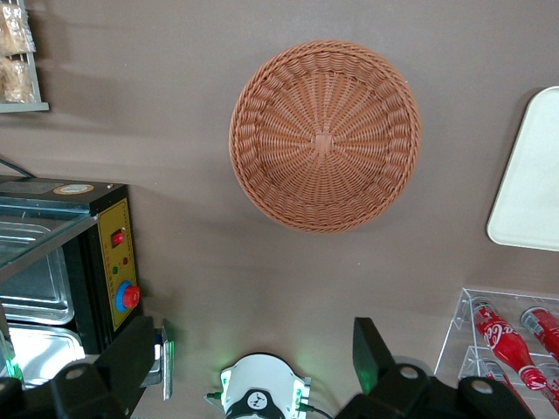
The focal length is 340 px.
Operator: What translation, sideways and vertical only, points the jaws at the basket @ x=325, y=133?
Robot: 9 cm to the right; 12 cm up
